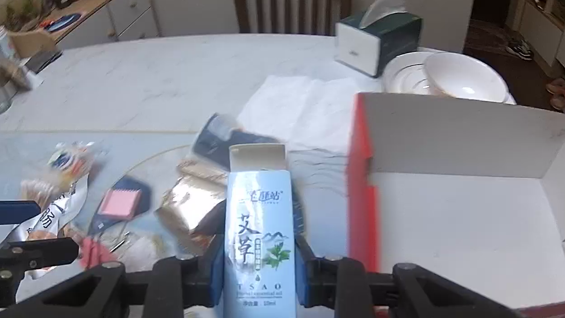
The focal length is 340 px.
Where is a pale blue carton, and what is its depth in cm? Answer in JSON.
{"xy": [258, 289], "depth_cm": 12.0}
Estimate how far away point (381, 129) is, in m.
0.328
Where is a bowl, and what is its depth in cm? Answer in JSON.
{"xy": [454, 74], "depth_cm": 38.1}
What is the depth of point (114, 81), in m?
0.582
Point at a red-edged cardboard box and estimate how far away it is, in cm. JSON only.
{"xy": [494, 197], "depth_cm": 32.7}
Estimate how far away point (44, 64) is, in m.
0.684
